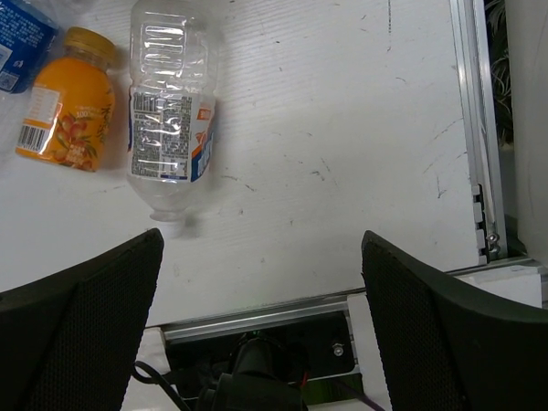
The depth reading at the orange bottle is 28.6 centimeters.
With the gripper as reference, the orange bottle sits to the left.
